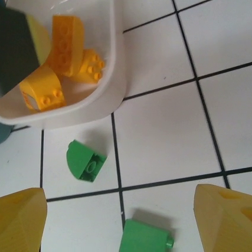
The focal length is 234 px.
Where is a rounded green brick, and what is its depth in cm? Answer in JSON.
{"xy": [83, 160], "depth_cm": 23.1}
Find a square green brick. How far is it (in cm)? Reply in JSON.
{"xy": [146, 238], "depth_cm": 19.8}
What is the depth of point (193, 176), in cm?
21.5
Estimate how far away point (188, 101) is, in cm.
24.4
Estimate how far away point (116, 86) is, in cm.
23.9
